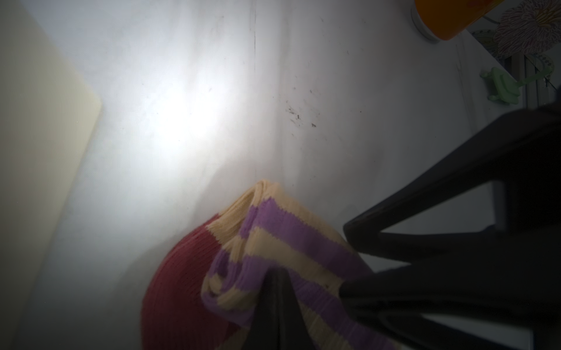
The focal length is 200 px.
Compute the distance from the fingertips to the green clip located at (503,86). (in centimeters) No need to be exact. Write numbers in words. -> thirty-five centimetres
